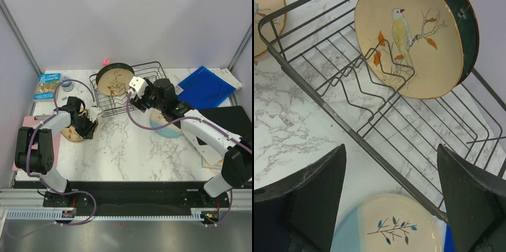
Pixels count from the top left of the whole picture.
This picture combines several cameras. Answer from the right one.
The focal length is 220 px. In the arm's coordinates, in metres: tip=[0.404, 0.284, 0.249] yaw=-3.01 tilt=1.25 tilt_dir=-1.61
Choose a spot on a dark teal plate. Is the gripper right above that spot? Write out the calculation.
Dark teal plate: pixel (469, 28)
Spot straight below the gripper: (327, 177)
Gap right in the picture: about 0.129 m
Gap up in the picture: about 0.184 m
Picture right, in the arm's axes = (cos(yaw), sin(yaw)) = (cos(-3.01), sin(-3.01)) = (-0.991, -0.131)
Picture up, in the arm's axes = (-sin(yaw), cos(yaw)) = (0.131, -0.991)
Move = gap right * picture right + gap up * picture up = 0.129 * (-0.991, -0.131) + 0.184 * (0.131, -0.991) = (-0.104, -0.199) m
New position = tip + move = (0.404, 0.284) + (-0.104, -0.199) = (0.300, 0.085) m
Distance to move = sqrt((-0.104)^2 + (-0.199)^2) = 0.225 m
Lined up (within 0.02 m)? 0.225 >= 0.02, so no
